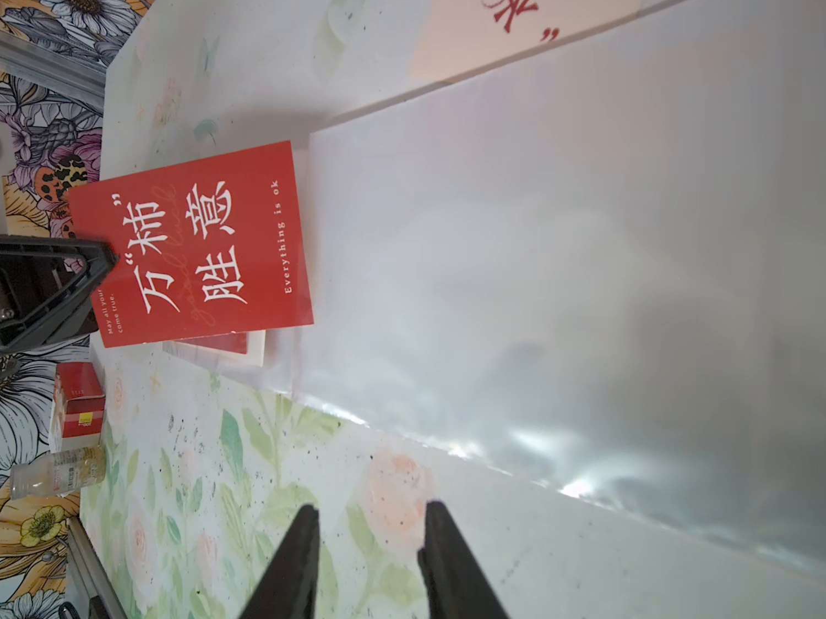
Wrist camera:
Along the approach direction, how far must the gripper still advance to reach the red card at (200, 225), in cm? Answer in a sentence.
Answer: Ignoring sideways offset, the red card at (200, 225) is ahead of the fingertips along the gripper's axis by 14.7 centimeters.
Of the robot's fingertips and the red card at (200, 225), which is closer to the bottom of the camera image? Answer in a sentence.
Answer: The robot's fingertips are nearer the bottom of the camera image than the red card at (200, 225).
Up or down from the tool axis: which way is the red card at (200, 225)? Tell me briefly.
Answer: Move the gripper up.
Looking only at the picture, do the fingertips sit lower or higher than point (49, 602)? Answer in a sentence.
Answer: In the picture, the fingertips appear higher than point (49, 602).
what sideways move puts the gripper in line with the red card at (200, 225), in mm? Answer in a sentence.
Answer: Taken left-right from the claw, the red card at (200, 225) is located 99 millimeters to the left.
